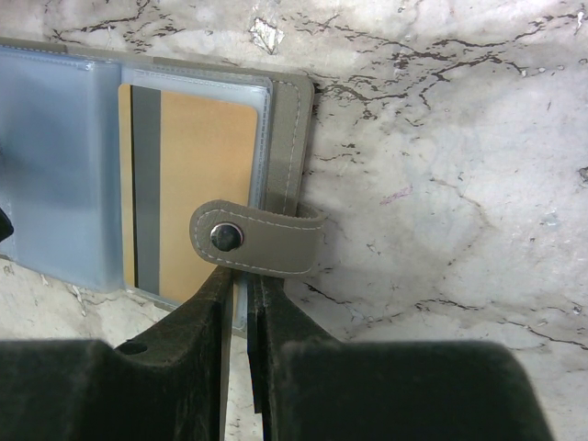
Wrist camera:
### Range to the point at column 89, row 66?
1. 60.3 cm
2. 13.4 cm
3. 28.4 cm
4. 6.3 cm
2

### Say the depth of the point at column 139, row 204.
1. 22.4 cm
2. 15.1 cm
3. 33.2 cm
2

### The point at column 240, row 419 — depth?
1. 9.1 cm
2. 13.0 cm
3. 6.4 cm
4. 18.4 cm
4

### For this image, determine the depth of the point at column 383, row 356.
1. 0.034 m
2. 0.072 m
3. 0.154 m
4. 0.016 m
1

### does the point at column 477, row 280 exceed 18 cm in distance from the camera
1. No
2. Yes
1

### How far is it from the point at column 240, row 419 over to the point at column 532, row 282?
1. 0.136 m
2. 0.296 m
1

